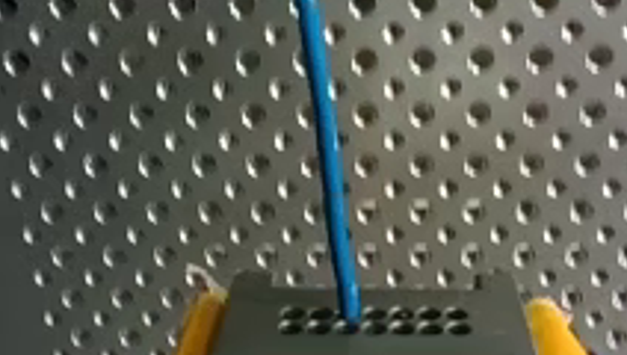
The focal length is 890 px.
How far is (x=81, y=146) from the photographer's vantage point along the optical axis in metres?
0.331

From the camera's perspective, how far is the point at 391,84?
0.313m

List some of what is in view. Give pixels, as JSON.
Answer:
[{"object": "connector", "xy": [377, 332]}]

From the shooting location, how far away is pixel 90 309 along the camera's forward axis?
0.368 m

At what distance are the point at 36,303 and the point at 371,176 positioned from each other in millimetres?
148

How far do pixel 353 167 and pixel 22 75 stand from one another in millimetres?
121

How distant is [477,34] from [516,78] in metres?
0.022

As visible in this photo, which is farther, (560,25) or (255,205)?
(255,205)

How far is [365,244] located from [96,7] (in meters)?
0.130

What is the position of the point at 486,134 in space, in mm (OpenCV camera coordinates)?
(62, -15, 316)

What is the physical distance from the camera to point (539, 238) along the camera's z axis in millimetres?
336

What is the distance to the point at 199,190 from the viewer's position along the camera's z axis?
336 mm

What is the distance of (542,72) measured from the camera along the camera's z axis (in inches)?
11.94

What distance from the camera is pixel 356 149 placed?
323mm

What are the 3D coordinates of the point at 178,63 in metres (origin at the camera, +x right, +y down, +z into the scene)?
(-0.046, -0.039, 0.313)

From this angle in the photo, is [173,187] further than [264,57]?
Yes

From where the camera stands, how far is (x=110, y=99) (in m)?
0.321

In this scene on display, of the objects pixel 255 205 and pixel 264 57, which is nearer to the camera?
pixel 264 57
